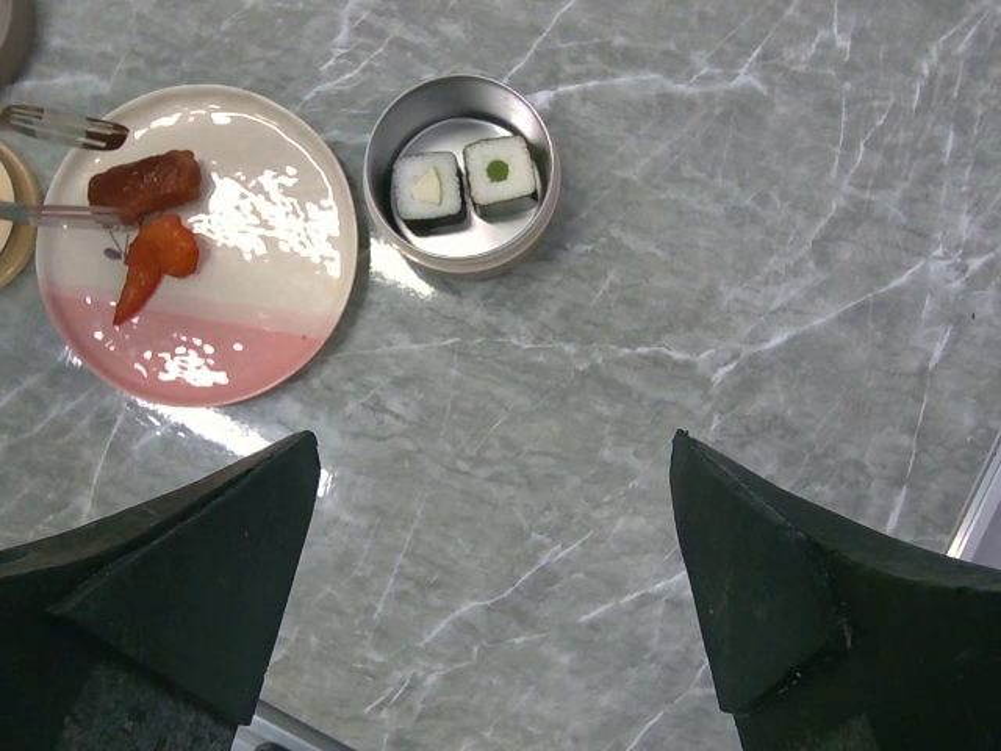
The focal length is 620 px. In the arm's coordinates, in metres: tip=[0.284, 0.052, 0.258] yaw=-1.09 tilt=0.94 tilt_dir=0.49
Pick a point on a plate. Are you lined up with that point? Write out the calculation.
Plate: at (221, 335)
Going straight down, the gripper lands at: (513, 424)
Error right in the image ≈ -0.189 m
Error up in the image ≈ 0.058 m
Image right, in the arm's axes = (cos(yaw), sin(yaw)) = (cos(-1.09), sin(-1.09)) = (0.462, -0.887)
Image up, in the arm's axes = (-sin(yaw), cos(yaw)) = (0.887, 0.462)
Move = error right × image right + error up × image up = -0.189 × (0.462, -0.887) + 0.058 × (0.887, 0.462) = (-0.036, 0.194) m
New position = tip + move = (0.284, 0.052) + (-0.036, 0.194) = (0.248, 0.246) m
Length of the move = √((-0.036)² + 0.194²) = 0.197 m
Lined up (within 0.02 m)? 0.197 ≥ 0.02, so no
